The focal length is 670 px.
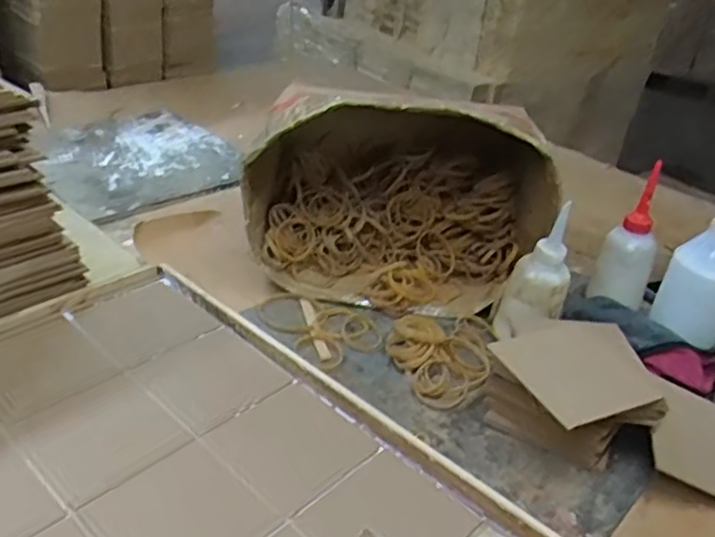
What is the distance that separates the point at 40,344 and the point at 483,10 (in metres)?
1.567

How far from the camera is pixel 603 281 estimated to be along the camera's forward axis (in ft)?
2.490

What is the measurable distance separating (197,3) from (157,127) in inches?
12.77

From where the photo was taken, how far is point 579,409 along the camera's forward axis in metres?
0.512

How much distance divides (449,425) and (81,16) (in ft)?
3.283

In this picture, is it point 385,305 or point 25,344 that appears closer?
point 25,344

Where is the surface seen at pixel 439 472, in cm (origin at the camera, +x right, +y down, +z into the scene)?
(6.5, 16.1, 52.9)

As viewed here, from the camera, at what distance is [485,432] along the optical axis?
0.588 m

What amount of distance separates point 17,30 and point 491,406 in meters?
1.110

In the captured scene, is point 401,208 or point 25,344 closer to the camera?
point 25,344

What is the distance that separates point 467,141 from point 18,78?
36.94 inches

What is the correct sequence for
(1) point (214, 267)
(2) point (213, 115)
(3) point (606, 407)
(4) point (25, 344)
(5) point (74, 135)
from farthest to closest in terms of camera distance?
1. (2) point (213, 115)
2. (5) point (74, 135)
3. (1) point (214, 267)
4. (4) point (25, 344)
5. (3) point (606, 407)

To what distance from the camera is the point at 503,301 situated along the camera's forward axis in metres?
0.685

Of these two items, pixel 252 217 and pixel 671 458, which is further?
pixel 252 217

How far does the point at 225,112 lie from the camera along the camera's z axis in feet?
4.230

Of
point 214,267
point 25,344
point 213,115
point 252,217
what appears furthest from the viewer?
point 213,115

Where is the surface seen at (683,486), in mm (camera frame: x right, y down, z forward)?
(267, 179, 548)

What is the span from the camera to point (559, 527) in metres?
0.508

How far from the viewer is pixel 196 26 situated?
4.279 ft

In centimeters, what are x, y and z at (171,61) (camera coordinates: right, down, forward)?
(-36.8, -40.9, 131.7)

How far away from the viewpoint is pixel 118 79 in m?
1.271

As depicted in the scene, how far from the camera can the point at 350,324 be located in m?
0.699

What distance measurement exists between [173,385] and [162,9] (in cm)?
89.6
